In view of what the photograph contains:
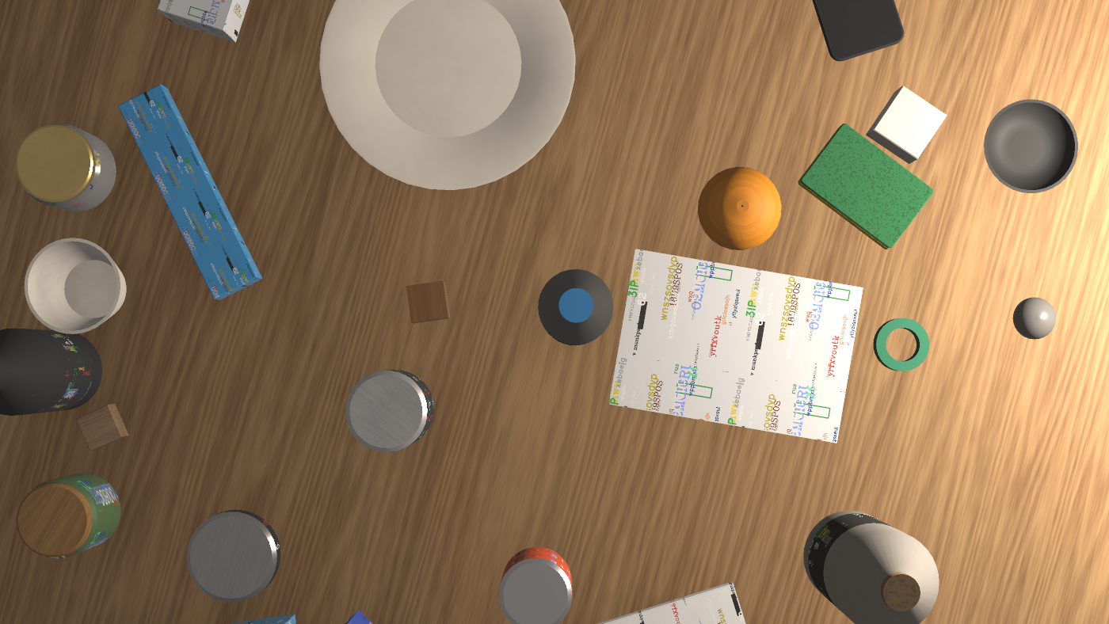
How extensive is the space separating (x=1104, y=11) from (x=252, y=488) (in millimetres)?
934

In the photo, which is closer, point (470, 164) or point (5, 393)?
point (5, 393)

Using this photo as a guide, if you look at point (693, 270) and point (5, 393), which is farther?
point (693, 270)

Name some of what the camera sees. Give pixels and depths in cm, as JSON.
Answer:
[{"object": "plate", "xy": [447, 85], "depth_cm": 203.1}, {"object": "block", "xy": [428, 302], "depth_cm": 199.5}]

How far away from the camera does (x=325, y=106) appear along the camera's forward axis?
6.677 feet

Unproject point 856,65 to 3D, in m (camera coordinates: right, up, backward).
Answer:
(0.289, 0.236, -2.034)

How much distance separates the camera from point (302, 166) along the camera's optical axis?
203.4 centimetres

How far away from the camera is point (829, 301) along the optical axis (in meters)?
2.007

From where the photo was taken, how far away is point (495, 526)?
2026 millimetres

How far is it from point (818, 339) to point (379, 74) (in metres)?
0.488

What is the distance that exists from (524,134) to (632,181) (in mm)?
113

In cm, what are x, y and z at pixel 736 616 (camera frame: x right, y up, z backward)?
(17.2, -28.8, -200.7)

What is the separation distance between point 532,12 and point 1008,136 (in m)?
0.469

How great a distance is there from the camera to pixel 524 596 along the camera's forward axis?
190.3 centimetres

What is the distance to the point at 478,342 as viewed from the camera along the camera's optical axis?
203.0 cm

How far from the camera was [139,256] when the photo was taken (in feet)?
6.668

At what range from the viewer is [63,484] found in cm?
191.0
